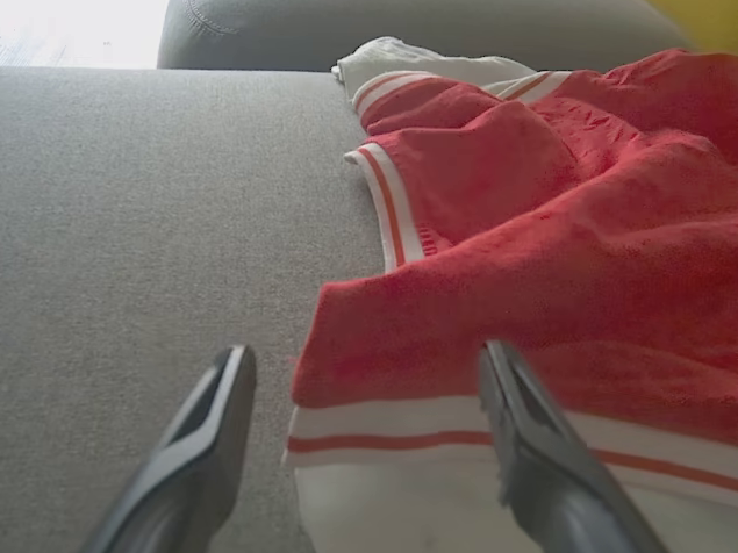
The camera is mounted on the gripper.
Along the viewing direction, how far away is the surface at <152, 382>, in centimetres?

16.5 centimetres

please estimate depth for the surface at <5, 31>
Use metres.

1.096 metres

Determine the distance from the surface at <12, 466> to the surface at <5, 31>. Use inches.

49.8 inches

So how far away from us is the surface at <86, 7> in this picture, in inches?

48.3 inches

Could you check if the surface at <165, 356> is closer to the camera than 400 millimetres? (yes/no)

yes

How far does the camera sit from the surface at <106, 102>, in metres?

0.284 metres

